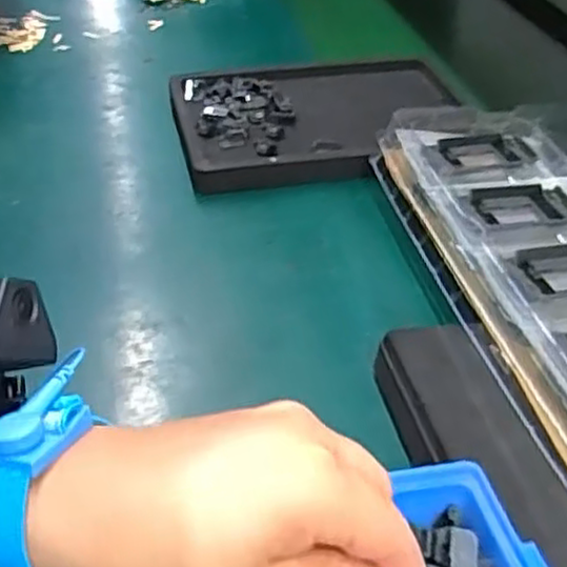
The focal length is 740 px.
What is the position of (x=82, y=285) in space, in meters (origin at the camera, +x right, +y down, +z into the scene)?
(-0.129, 0.001, 0.466)

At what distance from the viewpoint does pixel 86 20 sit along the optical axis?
0.749 metres

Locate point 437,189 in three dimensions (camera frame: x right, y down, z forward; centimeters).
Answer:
(9.7, -6.1, 47.9)

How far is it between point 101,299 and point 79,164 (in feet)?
0.490

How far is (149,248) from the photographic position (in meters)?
0.502

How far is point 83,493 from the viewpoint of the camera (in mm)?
221

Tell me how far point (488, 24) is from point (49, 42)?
2.177ft

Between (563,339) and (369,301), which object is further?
(369,301)

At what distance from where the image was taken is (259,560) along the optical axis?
8.84 inches

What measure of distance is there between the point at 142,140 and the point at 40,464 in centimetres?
40.9

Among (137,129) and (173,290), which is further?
(137,129)

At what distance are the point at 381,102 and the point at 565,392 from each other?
1.177 ft

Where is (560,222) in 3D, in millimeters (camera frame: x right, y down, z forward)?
(165, -39, 464)

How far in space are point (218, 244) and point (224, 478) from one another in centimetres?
29.7

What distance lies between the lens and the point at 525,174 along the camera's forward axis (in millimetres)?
500

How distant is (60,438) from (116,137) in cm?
40.5

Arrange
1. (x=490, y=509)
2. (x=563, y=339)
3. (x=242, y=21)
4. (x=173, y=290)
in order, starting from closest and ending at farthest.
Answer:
(x=490, y=509) → (x=563, y=339) → (x=173, y=290) → (x=242, y=21)

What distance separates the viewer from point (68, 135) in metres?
0.585

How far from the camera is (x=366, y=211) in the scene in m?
0.537

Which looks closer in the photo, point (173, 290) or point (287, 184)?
point (173, 290)

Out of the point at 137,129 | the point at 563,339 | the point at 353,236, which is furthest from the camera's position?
the point at 137,129

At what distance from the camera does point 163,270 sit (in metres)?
0.484

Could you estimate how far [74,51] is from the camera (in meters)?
0.699
